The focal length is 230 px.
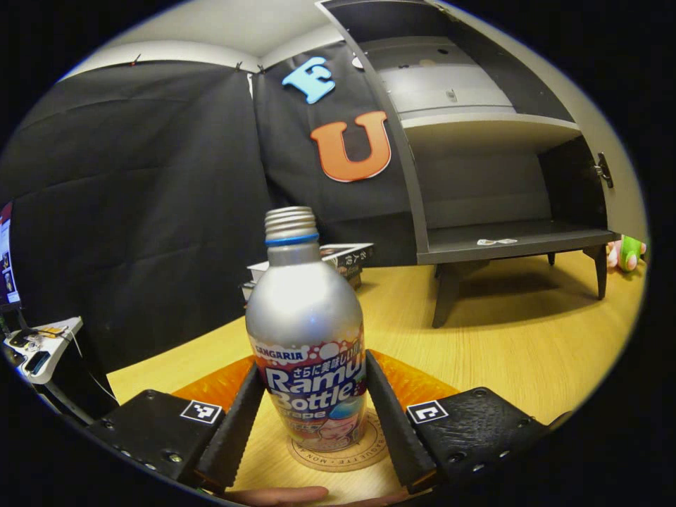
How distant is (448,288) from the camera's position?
0.302 m

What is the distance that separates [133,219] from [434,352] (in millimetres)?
928

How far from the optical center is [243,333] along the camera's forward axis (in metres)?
0.397

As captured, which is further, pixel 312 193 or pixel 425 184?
pixel 312 193

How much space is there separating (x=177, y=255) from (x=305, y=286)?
77.3 cm

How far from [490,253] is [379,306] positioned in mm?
264

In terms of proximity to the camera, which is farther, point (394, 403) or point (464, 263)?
point (464, 263)

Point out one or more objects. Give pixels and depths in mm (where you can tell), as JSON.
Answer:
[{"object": "wooden table", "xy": [507, 351]}, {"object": "bottle", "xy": [309, 351], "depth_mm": 91}, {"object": "round coaster", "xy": [342, 461]}, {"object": "cabinet", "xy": [492, 177], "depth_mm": 393}]

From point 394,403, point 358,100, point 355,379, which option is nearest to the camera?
point 394,403

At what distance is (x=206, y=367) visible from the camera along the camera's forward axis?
271 millimetres

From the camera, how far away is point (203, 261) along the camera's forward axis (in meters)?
0.711

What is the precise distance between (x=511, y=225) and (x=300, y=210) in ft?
1.447

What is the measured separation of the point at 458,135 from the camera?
0.270 m

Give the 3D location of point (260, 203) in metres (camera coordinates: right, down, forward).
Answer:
(-0.310, -0.231, 0.855)

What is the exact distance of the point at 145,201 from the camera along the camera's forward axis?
55.7 centimetres

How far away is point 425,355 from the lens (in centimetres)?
26.2

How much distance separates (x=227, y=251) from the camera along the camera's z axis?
769mm

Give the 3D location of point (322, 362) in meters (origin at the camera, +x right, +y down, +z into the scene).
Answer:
(-0.006, 0.058, 0.094)
